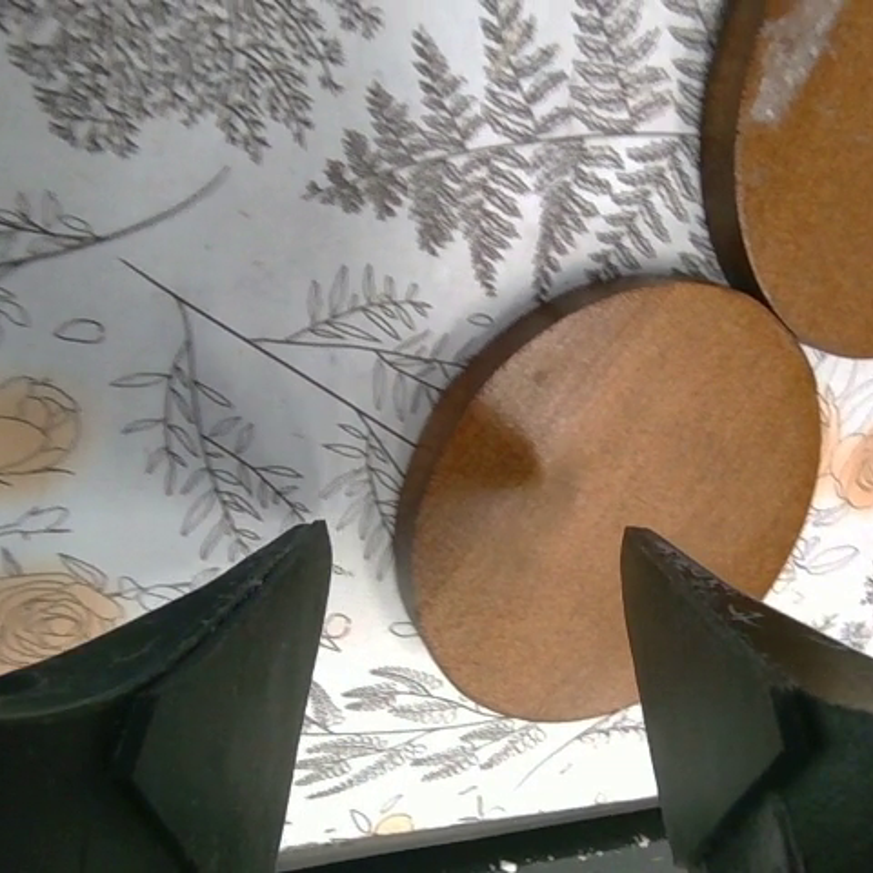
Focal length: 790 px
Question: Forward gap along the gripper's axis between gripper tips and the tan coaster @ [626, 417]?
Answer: Looks like 29 mm.

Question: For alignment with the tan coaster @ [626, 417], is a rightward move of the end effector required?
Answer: yes

